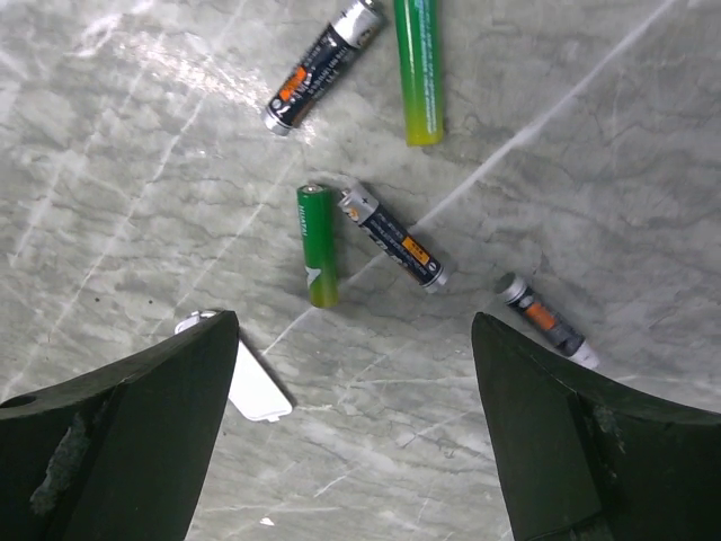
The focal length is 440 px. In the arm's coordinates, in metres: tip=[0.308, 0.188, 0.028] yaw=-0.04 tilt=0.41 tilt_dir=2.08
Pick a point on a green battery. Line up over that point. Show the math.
Green battery: at (313, 197)
Going straight down, the gripper lands at: (364, 297)
Error right in the image: about -0.014 m
Error up in the image: about 0.041 m
Image right, in the arm's axes = (cos(yaw), sin(yaw)) = (cos(-0.04), sin(-0.04)) = (0.999, -0.040)
Image up, in the arm's axes = (-sin(yaw), cos(yaw)) = (0.040, 0.999)
Move = error right * image right + error up * image up = -0.014 * (0.999, -0.040) + 0.041 * (0.040, 0.999) = (-0.012, 0.042) m
Goal = tip + move = (0.308, 0.188) + (-0.012, 0.042) = (0.296, 0.230) m
Length of the move = sqrt((-0.012)^2 + 0.042^2) = 0.044 m
Lined up to begin with (within 0.02 m)? 0.044 >= 0.02, so no
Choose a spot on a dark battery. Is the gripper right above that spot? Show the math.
Dark battery: at (349, 34)
Going straight down, the gripper lands at: (364, 297)
Error right in the image: about 0.000 m
Error up in the image: about 0.086 m
Image right, in the arm's axes = (cos(yaw), sin(yaw)) = (cos(-0.04), sin(-0.04)) = (0.999, -0.040)
Image up, in the arm's axes = (-sin(yaw), cos(yaw)) = (0.040, 0.999)
Move = error right * image right + error up * image up = 0.000 * (0.999, -0.040) + 0.086 * (0.040, 0.999) = (0.003, 0.086) m
Goal = tip + move = (0.308, 0.188) + (0.003, 0.086) = (0.311, 0.274) m
Length of the move = sqrt(0.003^2 + 0.086^2) = 0.086 m
Lined up (within 0.02 m)? 0.086 >= 0.02, so no
